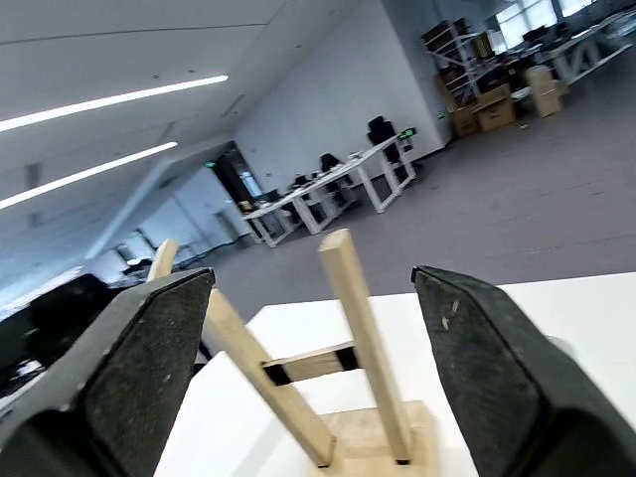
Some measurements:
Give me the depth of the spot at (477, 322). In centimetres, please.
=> It's roughly 6.5 cm from the lens.
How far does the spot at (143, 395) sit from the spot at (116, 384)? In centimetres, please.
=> Around 0.6 cm, point to point.
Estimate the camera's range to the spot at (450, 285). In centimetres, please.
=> About 7.6 cm.
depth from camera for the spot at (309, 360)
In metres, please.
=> The depth is 0.260 m.
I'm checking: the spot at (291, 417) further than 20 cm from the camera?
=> Yes
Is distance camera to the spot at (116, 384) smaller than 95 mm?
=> Yes
